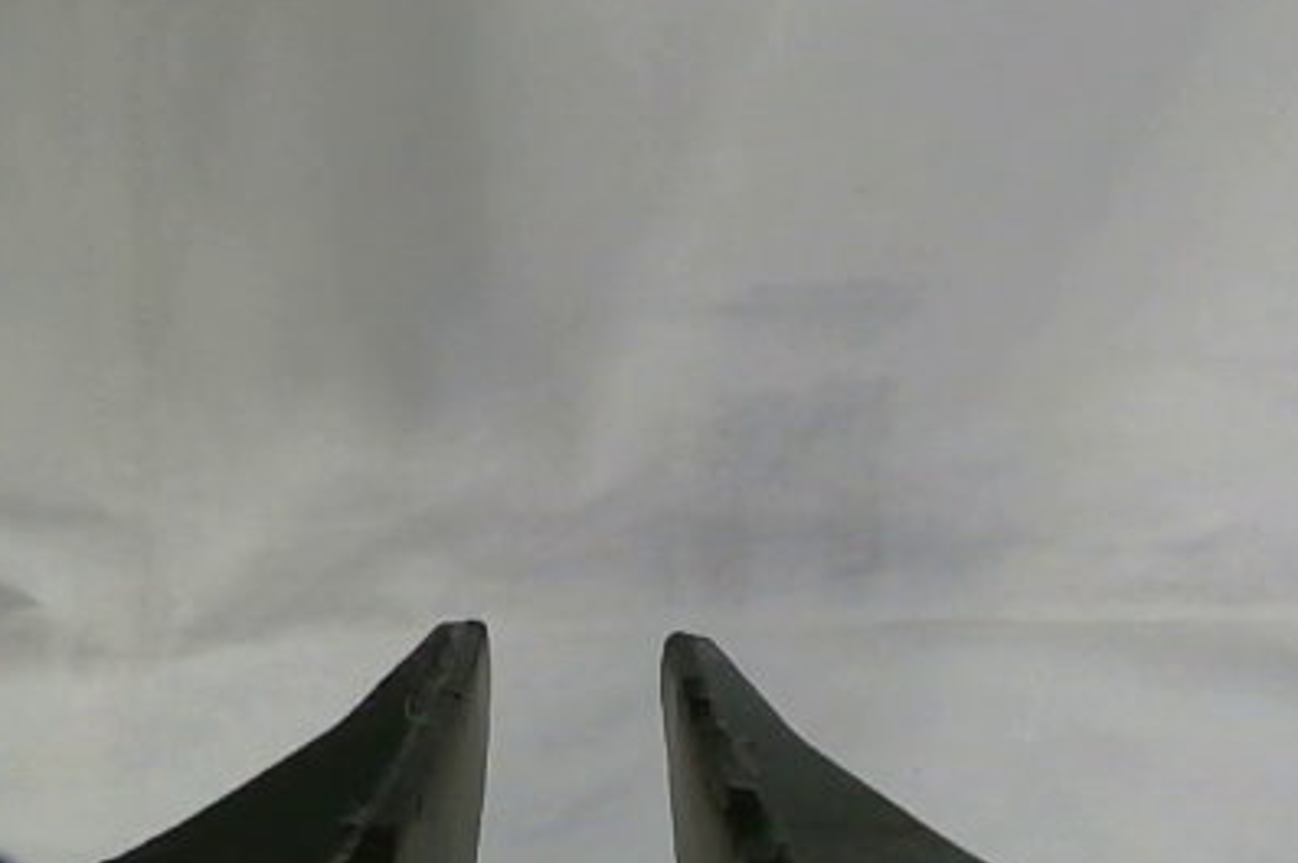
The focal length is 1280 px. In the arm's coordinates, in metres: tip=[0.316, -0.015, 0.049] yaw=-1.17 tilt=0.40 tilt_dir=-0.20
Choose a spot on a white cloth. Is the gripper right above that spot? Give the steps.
White cloth: pixel (972, 236)
Where the gripper would land: (513, 485)
Gap right in the image ≈ 0.065 m
Gap up in the image ≈ 0.033 m
Image right, in the arm's axes = (cos(yaw), sin(yaw)) = (cos(-1.17), sin(-1.17)) = (0.390, -0.921)
Image up, in the arm's axes = (-sin(yaw), cos(yaw)) = (0.921, 0.390)
Move = gap right × image right + gap up × image up = 0.065 × (0.390, -0.921) + 0.033 × (0.921, 0.390) = (0.056, -0.047) m
Target = tip + move = (0.316, -0.015) + (0.056, -0.047) = (0.372, -0.062) m
Distance to move = √(0.056² + (-0.047)²) = 0.073 m
Lined up (within 0.02 m)? 0.073 ≥ 0.02, so no
